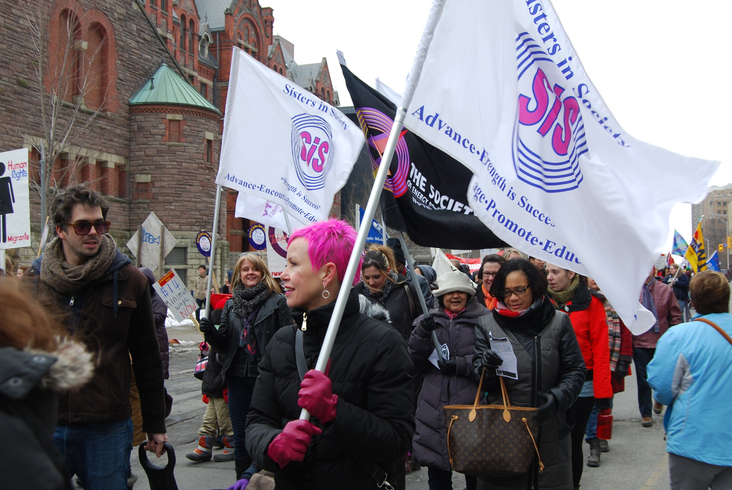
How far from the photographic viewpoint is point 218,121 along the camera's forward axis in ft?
106

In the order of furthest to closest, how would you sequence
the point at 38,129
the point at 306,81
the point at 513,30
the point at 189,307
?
the point at 306,81 → the point at 38,129 → the point at 189,307 → the point at 513,30

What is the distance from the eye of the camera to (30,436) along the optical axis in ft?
4.01

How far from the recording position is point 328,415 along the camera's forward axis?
215cm

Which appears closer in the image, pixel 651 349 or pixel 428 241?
pixel 428 241

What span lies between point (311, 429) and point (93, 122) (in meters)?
26.5

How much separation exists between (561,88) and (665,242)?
943 millimetres

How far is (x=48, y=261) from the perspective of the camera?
3206 mm

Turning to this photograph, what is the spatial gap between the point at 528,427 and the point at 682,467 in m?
0.85

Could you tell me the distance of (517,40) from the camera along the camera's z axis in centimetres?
318

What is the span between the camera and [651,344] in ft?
25.0

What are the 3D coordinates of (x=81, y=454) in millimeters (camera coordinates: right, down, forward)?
(-1366, 1008, 3062)

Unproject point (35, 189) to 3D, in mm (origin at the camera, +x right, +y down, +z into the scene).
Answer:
(-11618, -1952, 22476)

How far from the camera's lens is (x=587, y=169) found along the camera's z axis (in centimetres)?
323

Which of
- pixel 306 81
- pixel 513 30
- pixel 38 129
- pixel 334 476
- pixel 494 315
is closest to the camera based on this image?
pixel 334 476

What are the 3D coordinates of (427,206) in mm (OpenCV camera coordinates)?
(410, -254, 4193)

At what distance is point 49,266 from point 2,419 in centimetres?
218

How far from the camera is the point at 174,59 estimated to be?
31.3 metres

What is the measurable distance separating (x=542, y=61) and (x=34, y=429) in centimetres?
281

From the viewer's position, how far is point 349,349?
2426 mm

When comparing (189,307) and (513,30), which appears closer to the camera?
(513,30)

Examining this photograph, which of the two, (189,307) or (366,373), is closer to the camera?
(366,373)

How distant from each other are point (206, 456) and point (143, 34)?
84.7 ft
